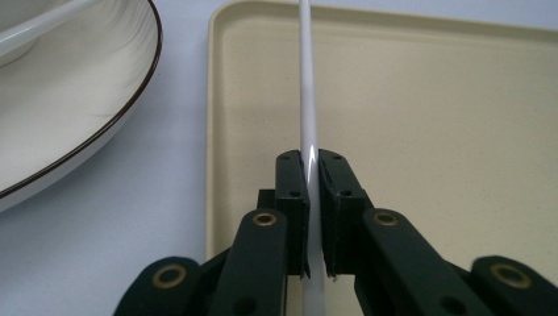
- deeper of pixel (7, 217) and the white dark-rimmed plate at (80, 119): the white dark-rimmed plate at (80, 119)
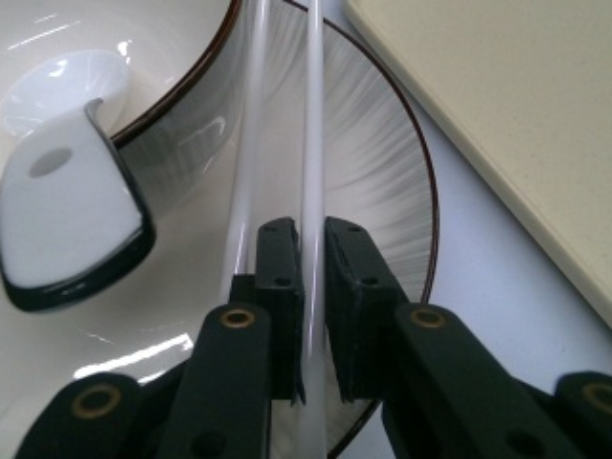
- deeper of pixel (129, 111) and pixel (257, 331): pixel (129, 111)
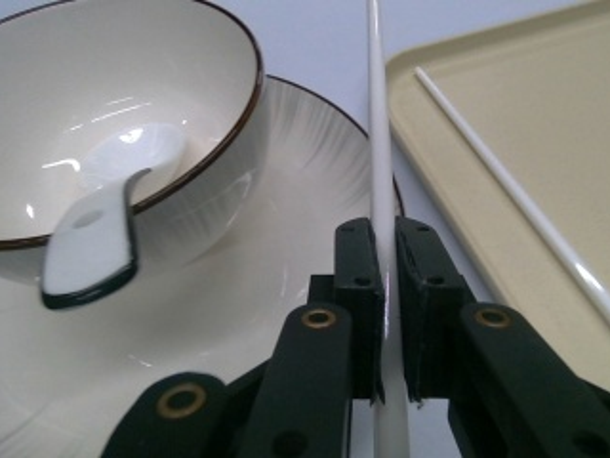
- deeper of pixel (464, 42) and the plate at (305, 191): pixel (464, 42)
